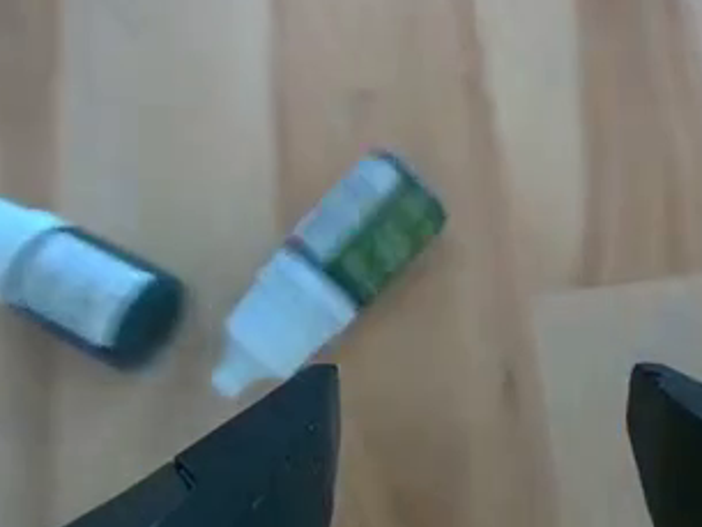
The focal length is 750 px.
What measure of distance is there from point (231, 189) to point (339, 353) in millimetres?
39

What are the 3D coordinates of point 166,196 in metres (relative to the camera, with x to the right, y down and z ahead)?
(-0.035, -0.013, 0.150)

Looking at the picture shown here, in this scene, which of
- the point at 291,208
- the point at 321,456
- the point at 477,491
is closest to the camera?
the point at 321,456

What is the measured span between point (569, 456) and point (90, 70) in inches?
4.79

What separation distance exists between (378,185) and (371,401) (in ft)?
0.125

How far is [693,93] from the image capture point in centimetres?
14.1

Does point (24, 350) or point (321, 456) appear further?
point (24, 350)

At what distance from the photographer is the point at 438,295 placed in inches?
5.39

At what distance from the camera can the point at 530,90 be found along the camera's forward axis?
0.146 m

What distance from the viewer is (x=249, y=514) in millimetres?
67

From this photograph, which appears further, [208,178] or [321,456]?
[208,178]

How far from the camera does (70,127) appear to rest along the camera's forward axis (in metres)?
0.158

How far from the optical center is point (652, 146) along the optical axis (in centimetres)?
13.9

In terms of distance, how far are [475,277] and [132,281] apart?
5.9cm

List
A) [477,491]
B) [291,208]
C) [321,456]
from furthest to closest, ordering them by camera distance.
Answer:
[291,208]
[477,491]
[321,456]

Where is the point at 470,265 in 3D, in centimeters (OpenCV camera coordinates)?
(2.2, 0.0, 13.8)

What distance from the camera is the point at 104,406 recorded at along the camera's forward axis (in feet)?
0.459

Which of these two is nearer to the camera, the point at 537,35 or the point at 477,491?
the point at 477,491

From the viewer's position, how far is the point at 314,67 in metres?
0.154

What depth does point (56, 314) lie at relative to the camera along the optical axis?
12.8cm

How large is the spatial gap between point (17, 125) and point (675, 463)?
0.456 ft

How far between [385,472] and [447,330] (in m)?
0.027

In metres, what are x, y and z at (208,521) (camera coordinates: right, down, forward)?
(-0.012, 0.022, 0.064)
